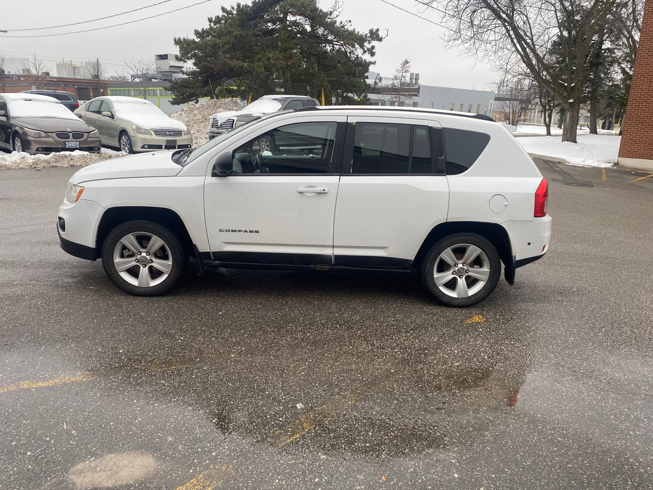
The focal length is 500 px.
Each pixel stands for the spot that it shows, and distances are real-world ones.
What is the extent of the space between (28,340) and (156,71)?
79.1m

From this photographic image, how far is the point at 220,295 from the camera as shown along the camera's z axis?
5.10 metres

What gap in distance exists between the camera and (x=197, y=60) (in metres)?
30.8

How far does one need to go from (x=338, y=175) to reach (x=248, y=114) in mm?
12895

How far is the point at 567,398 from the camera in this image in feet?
11.3

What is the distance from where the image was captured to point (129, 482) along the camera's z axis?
254cm

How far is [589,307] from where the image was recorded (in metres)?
5.08

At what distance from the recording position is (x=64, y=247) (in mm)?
4965

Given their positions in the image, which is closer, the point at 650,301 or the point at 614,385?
the point at 614,385

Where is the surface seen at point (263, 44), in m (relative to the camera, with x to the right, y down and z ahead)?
(-3.78, -12.05, 30.12)

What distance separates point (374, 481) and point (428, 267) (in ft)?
8.37

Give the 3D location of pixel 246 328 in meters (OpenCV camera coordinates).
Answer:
(-0.69, 0.73, 4.35)

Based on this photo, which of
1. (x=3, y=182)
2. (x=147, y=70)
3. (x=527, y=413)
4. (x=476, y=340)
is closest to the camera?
(x=527, y=413)

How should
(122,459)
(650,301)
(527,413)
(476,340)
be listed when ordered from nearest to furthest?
(122,459) → (527,413) → (476,340) → (650,301)

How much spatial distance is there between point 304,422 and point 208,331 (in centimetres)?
151

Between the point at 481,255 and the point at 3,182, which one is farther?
the point at 3,182

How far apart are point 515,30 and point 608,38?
7.65 m

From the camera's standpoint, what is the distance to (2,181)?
10.9 metres

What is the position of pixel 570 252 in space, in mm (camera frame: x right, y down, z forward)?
(3470, 100, 7125)

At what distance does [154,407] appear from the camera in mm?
3172

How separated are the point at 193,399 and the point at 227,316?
1.37 meters

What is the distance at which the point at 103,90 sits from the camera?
76.8m

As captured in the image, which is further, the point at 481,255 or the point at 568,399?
the point at 481,255
